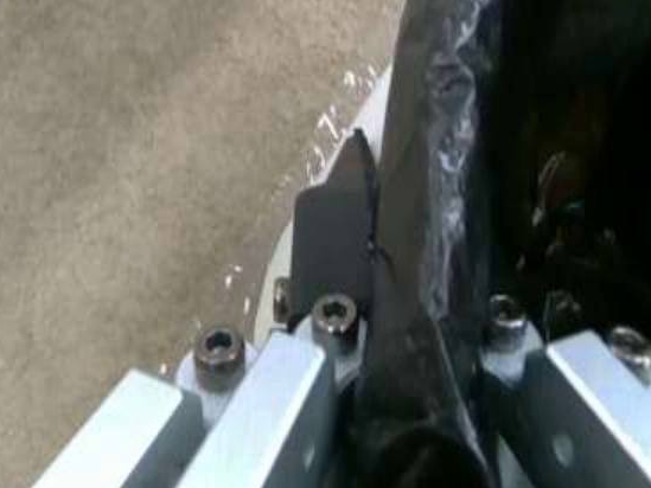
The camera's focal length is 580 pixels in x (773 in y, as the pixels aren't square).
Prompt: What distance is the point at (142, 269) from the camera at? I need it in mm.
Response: approx. 391 millimetres

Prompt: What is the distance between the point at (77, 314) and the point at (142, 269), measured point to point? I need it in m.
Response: approx. 0.045 metres

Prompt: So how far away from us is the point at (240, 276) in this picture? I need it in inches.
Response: approx. 15.8 inches

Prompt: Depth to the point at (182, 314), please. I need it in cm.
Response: approx. 38.8 centimetres

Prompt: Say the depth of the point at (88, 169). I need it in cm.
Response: approx. 40.3 centimetres

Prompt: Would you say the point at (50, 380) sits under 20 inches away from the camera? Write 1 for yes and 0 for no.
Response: 1

